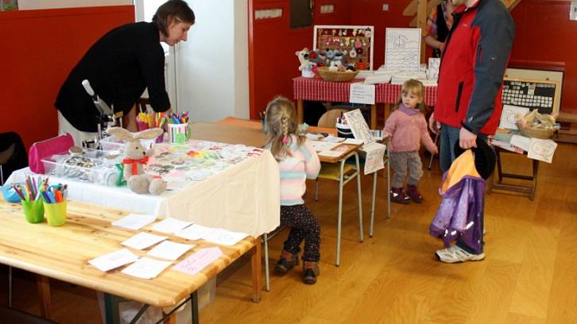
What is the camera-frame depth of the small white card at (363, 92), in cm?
547.7
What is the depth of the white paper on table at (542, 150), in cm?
475.0
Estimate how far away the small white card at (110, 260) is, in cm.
197.4
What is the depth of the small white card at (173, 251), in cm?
204.9
